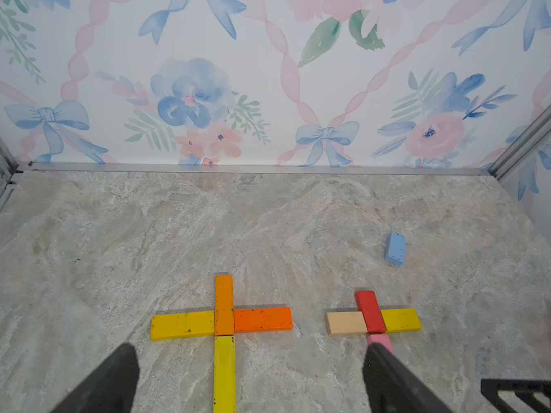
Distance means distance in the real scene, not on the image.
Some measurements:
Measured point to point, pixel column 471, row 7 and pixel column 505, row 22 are 8.0 centimeters apart.
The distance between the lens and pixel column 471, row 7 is 48.1 centimeters.
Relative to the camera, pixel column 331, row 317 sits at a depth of 44.7 centimeters.
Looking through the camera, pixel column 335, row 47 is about 49.0 centimeters away.
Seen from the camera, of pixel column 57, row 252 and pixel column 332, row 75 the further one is pixel column 332, row 75.
